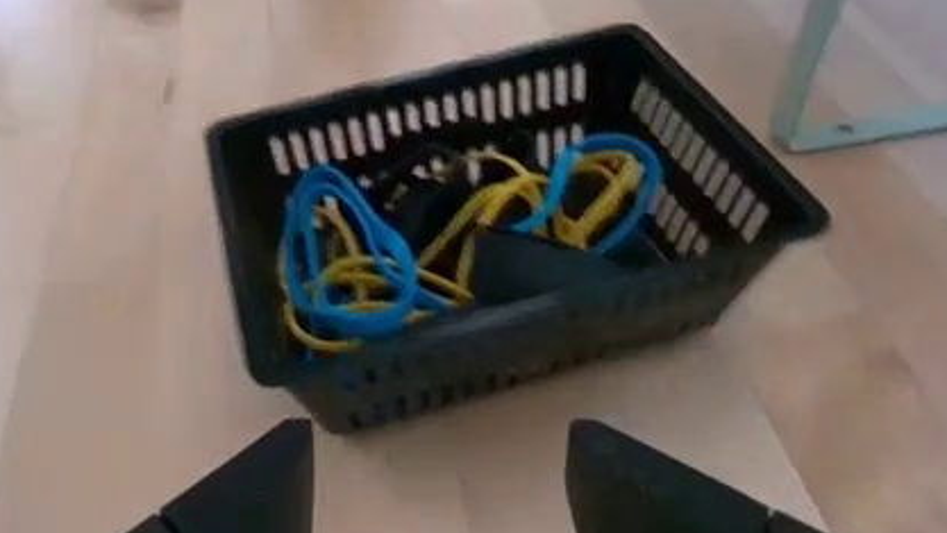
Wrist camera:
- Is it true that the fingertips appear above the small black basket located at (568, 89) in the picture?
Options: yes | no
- no
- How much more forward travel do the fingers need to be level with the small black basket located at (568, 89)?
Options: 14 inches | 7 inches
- 7 inches
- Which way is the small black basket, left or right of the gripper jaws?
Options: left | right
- right
